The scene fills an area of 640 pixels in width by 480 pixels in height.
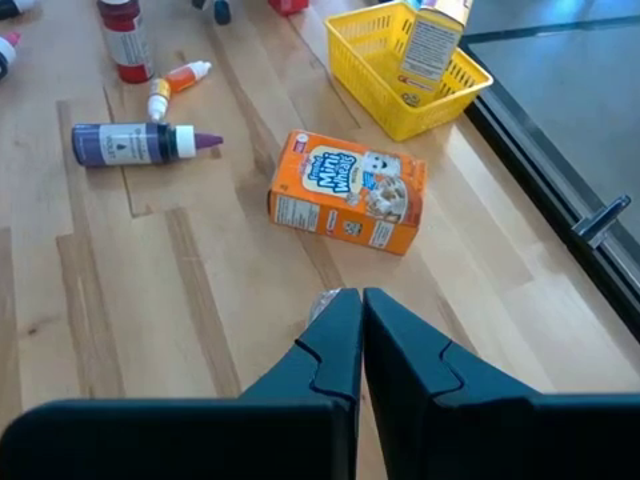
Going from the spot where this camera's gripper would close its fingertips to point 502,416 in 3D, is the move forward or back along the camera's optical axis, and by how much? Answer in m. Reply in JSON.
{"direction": "back", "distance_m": 0.069}

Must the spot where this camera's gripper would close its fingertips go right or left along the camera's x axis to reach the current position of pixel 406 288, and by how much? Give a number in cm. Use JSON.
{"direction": "right", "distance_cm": 5.8}

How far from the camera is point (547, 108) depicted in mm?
1926

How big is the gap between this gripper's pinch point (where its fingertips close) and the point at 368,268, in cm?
25.3

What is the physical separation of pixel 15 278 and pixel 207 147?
0.584 feet

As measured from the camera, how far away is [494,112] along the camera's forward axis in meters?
0.463

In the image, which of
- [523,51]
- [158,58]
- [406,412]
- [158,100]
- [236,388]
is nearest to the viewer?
[406,412]

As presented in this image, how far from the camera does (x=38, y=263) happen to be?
326mm

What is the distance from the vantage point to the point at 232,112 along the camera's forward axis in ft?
1.425

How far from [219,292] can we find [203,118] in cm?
18.9

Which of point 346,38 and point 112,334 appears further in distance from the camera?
point 346,38

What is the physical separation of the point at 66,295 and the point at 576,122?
2157 mm

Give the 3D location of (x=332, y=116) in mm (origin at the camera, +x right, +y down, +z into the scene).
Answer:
(14, -128, 450)

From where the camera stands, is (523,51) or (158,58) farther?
(523,51)

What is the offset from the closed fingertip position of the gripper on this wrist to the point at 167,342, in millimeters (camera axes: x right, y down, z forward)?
(-120, 54, 199)

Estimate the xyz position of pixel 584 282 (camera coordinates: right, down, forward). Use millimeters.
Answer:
(236, 37, 380)

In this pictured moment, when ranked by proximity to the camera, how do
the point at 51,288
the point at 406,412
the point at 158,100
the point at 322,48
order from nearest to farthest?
the point at 406,412 → the point at 51,288 → the point at 158,100 → the point at 322,48

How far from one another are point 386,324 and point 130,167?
1.179 feet

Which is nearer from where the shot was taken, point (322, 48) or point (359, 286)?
point (359, 286)

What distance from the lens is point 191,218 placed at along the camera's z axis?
14.34 inches

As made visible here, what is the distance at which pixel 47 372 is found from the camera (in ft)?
0.944

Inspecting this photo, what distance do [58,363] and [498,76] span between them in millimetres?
2168

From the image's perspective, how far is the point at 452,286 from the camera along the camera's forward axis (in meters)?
0.361

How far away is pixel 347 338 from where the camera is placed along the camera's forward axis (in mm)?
76

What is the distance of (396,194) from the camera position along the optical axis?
0.349m

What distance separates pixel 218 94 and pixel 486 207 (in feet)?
0.957

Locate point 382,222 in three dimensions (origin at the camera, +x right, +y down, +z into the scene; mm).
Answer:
(49, -14, 339)
